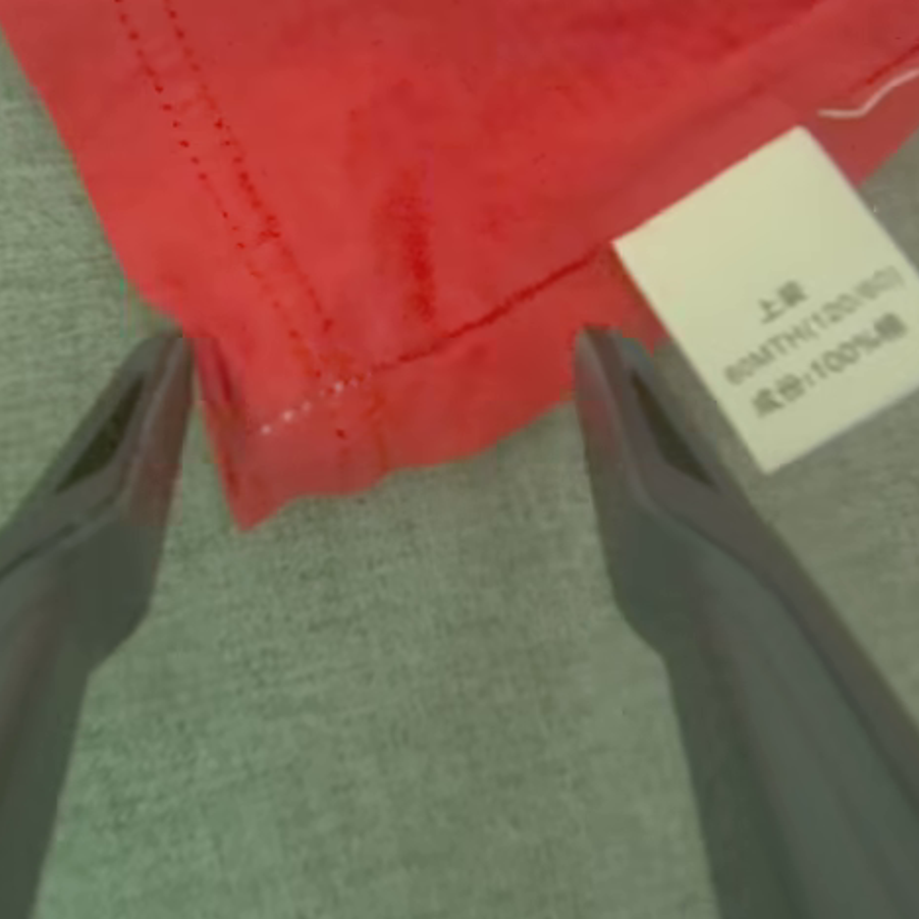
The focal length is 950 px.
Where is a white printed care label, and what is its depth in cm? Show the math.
Location: (811, 326)
Opposite edges: (712, 182), (871, 416)
Span in the image = √((871 - 712)² + (416 - 182)²) = 283 px
True span ≈ 3.4 cm
Distance from the camera = focal length · true span / span in the image = 950 · 3.4 / 283 = 11.4 cm
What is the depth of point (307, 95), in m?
0.122
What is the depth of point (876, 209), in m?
0.138
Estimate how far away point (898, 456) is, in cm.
13.2
